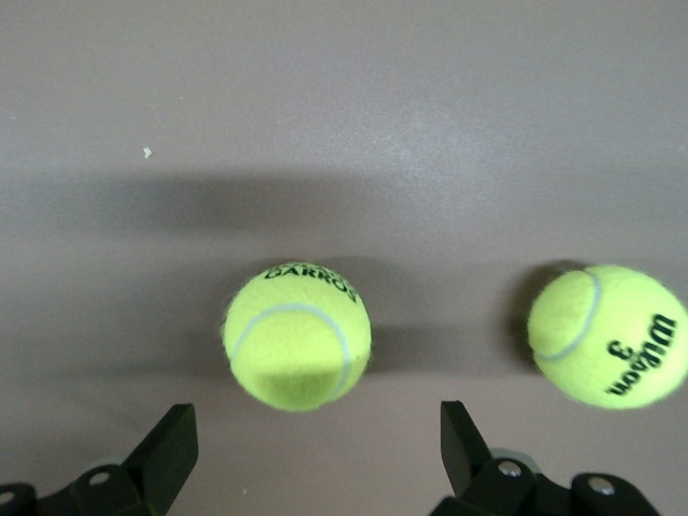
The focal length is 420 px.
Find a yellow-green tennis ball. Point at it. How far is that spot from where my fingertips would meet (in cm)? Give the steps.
Where the fingertips would meet: at (319, 411), depth ≈ 16.4 cm
Yellow-green tennis ball: at (607, 330), depth ≈ 17.5 cm
Ahead = object depth - fingertip depth = 17.5 - 16.4 = 1.1 cm
Right of the fingertips ≈ 12.2 cm
Down from the fingertips ≈ -3.0 cm
Straight-line distance = √(ahead² + right² + down²) = √(1.1² + 12.2² + (-3.0)²) = 12.6 cm
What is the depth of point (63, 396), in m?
0.231
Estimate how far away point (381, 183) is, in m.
0.217
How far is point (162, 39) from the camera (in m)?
0.202
